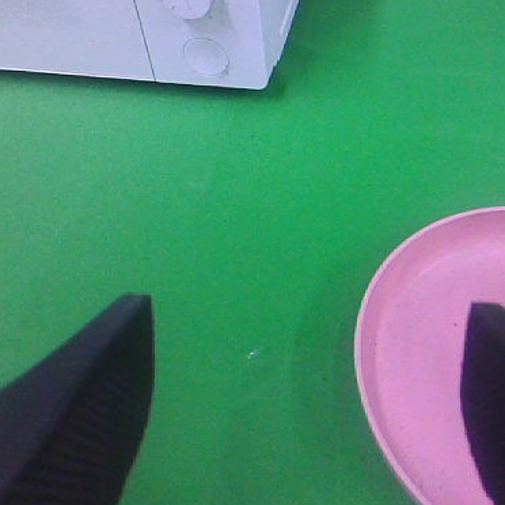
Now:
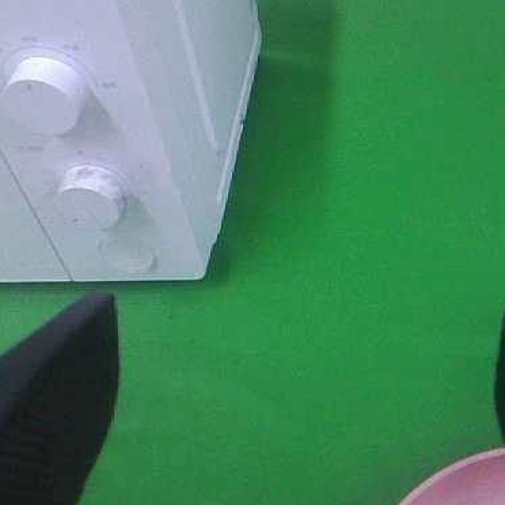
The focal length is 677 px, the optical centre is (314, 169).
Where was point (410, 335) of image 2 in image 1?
[433, 151]
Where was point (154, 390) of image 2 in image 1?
[214, 170]
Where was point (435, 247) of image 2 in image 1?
[461, 92]
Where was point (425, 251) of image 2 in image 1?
[452, 94]
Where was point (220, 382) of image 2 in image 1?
[270, 169]
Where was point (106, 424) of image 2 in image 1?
on the gripper
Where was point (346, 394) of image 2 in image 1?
[375, 186]
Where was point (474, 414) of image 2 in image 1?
[479, 206]
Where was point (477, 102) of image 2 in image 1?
out of view
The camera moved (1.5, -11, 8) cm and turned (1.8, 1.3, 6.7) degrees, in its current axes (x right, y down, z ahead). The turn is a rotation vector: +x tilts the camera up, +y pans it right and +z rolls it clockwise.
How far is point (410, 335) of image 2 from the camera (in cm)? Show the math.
Same point in image 1: (433, 151)
Lens distortion: small
With the camera's turn undone = (433, 151) rotated by (-1.8, -1.3, -6.7) degrees = (416, 159)
Parallax in y = 159 − 335 = -176 px
Pixels from centre = 159 − 169 = -10 px
Depth = (focal length × move down − pixels from centre × move ahead) / parallax = (677 × (-11) − (-10) × 8) / (-176) = (-7447 − (-80)) / (-176) = -7367 / (-176) = 41.9 cm
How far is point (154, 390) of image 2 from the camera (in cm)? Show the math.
Same point in image 1: (214, 170)
Lens distortion: small
With the camera's turn undone = (214, 170) rotated by (-1.8, -1.3, -6.7) degrees = (200, 204)
Parallax in y = 204 − 390 = -186 px
Pixels from centre = 204 − 169 = 35 px
Depth = (focal length × move down − pixels from centre × move ahead) / parallax = (677 × (-11) − 35 × 8) / (-186) = (-7447 − 280) / (-186) = -7727 / (-186) = 41.5 cm
